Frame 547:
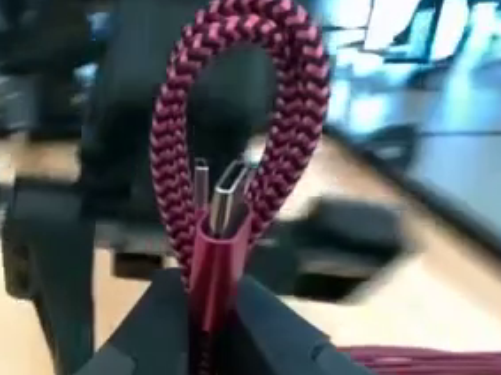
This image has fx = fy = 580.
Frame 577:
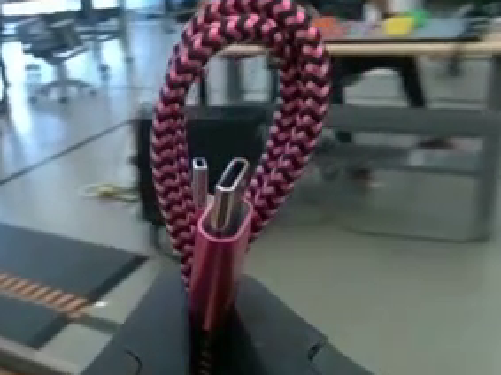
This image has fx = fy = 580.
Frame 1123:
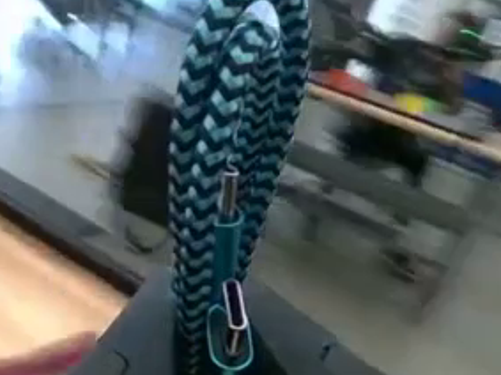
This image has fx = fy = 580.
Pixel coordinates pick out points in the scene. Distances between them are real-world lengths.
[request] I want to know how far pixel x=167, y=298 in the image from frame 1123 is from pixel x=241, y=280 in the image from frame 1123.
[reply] 0.012 m.
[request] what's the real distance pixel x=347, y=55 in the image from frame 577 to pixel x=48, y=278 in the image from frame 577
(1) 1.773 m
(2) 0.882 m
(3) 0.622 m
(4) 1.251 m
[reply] 1
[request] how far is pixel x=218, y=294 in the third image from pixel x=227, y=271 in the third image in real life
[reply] 0.004 m.
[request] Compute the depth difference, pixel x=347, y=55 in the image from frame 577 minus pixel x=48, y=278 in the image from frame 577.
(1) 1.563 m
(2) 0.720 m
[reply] 2
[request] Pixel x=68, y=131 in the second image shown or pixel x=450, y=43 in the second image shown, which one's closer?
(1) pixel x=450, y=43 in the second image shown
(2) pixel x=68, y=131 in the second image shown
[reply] 1
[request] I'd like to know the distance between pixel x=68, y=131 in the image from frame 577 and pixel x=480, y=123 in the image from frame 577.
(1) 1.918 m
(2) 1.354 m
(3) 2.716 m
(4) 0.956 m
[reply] 3
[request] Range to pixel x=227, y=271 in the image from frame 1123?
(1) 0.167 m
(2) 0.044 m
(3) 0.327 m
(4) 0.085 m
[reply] 4
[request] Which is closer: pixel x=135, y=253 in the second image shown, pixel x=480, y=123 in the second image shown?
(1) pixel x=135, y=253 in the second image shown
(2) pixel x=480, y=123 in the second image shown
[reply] 1
